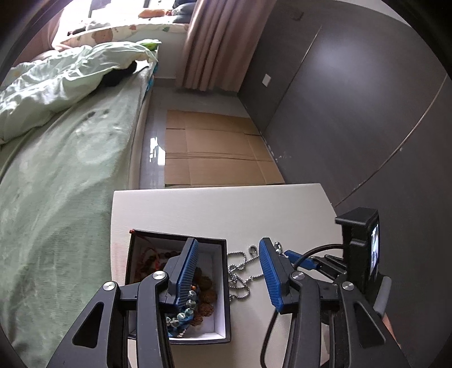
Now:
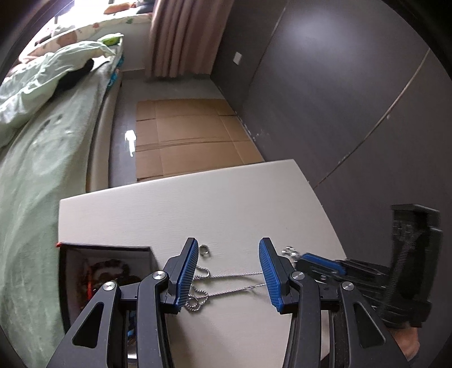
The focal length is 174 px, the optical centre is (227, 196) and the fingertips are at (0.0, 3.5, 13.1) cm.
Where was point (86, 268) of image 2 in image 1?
[148, 256]
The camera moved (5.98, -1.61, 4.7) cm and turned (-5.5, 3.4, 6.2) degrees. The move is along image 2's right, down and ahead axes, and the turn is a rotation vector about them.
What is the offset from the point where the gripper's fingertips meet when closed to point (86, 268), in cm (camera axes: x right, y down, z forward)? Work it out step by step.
Same point in image 1: (148, 256)
Lens distortion: too large to triangulate
Depth ≈ 12.9 cm
Right of the camera ≈ -15.1 cm
Down from the camera ≈ 7.7 cm
Offset = (right, down, depth) − fingertips = (-15.1, 7.7, 12.9) − (0.0, 3.5, 13.1) = (-15.1, 4.2, -0.2) cm
Would closing now pinch that exact spot? no
